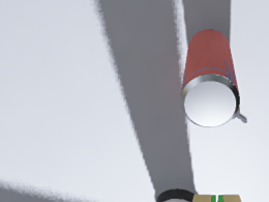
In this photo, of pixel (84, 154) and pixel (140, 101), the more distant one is pixel (84, 154).
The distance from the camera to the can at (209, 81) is twenty-one centimetres.
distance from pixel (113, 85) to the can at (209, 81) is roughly twenty centimetres
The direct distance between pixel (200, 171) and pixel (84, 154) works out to twenty centimetres.
